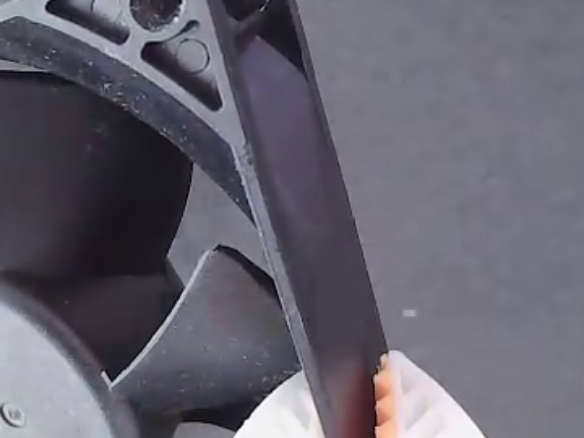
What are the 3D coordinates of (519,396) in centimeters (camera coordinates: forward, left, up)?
(31.6, -8.3, -6.5)

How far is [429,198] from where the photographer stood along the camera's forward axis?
331 mm

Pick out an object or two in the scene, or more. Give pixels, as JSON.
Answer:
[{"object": "fan", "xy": [67, 328]}]

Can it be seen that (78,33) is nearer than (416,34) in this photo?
Yes

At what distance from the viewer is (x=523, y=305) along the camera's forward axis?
12.48 inches

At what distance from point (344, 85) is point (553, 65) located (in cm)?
8.1

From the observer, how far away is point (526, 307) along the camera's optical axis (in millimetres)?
316

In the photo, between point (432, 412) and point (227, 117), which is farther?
point (432, 412)

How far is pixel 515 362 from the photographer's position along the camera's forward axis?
31.7cm

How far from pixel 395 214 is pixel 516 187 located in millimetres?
47

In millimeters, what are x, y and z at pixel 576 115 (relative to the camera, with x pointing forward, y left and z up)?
(313, -103, 38)

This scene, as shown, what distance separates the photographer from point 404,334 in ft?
1.091

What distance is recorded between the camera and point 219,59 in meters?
0.110

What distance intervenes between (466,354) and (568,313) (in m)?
0.041

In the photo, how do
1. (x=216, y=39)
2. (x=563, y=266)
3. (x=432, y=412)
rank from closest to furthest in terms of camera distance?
(x=216, y=39)
(x=432, y=412)
(x=563, y=266)

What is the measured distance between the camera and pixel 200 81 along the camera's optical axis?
0.370 ft

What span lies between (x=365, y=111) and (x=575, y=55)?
0.272ft

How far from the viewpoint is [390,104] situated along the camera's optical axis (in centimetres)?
33.8
